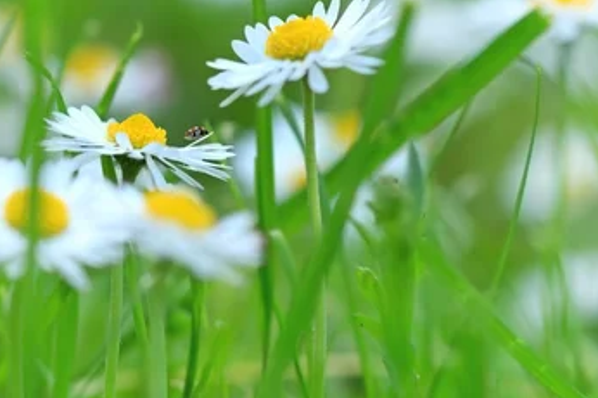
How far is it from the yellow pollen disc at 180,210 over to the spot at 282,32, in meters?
0.034 m
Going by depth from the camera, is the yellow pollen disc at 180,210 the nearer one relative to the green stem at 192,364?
Yep
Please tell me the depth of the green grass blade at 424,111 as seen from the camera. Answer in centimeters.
26.0 cm
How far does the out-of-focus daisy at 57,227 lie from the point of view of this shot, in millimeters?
228 mm
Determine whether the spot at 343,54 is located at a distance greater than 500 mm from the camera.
Nope
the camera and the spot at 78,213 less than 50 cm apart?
Yep
